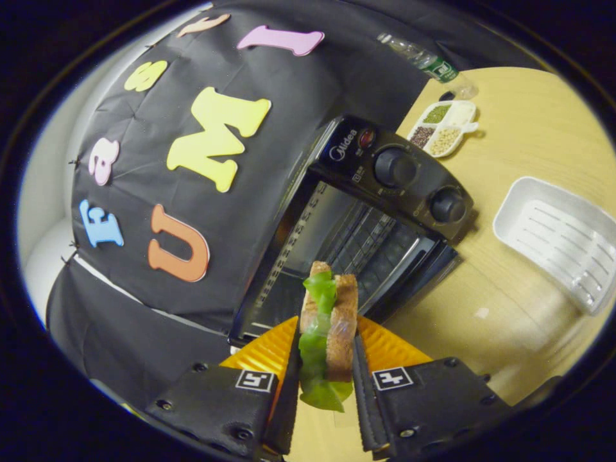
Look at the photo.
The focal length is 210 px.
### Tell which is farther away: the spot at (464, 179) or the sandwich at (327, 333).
spot at (464, 179)

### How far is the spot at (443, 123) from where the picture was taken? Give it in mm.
279

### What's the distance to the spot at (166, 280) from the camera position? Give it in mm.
820

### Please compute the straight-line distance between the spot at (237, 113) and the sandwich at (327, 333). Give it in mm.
672

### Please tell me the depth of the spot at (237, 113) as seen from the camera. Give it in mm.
515

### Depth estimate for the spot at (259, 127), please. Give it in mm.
543

